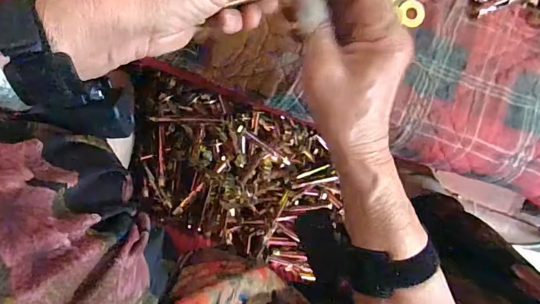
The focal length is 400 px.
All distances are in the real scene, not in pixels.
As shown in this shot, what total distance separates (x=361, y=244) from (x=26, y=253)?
0.234 metres

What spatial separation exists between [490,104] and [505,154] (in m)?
0.053

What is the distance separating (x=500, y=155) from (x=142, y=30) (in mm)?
362

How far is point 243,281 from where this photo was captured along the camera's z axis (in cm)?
31.7

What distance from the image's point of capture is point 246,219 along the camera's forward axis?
66.0cm

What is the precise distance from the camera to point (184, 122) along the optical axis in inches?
20.78

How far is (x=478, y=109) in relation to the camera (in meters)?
0.396

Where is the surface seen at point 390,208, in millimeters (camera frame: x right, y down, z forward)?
(84, 39, 291)

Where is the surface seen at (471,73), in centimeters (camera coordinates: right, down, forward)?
(19.2, -7.6, 39.5)

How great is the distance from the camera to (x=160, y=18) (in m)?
0.218

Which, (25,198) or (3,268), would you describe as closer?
(3,268)

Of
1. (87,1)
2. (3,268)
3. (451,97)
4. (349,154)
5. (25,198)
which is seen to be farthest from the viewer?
(451,97)

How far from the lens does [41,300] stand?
126mm

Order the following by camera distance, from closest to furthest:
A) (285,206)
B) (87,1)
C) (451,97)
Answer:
1. (87,1)
2. (451,97)
3. (285,206)

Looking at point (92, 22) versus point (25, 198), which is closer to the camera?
point (25, 198)

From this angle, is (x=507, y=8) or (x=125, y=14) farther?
(x=507, y=8)

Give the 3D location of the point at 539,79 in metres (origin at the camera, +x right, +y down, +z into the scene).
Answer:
(0.261, -0.072, 0.409)

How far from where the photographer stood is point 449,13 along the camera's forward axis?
38.2 centimetres

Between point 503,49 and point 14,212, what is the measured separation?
42.5cm

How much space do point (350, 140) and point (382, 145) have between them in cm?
2.9

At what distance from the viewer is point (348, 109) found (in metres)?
0.264

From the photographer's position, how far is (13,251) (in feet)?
0.394

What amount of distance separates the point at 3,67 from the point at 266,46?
206mm
